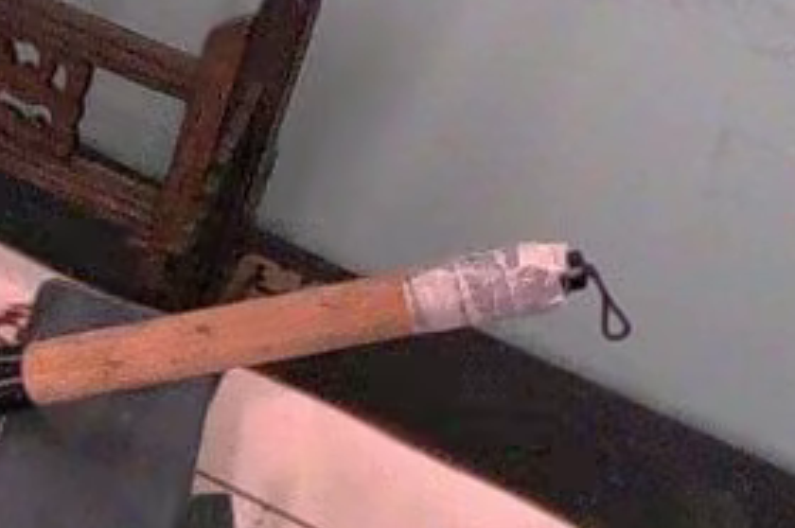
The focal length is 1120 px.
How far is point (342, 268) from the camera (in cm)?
46.8
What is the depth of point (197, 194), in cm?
31.3
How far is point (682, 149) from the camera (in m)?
0.410
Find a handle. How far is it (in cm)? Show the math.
Location: (523, 279)
Endpoints: (23, 380), (571, 270)
Span in the image = sqrt((571 - 23)^2 + (380 - 270)^2) = 559 px
Actual span: about 11.4 cm
Depth = focal length * actual span / span in the image = 1120 * 11.4 / 559 = 22.8 cm
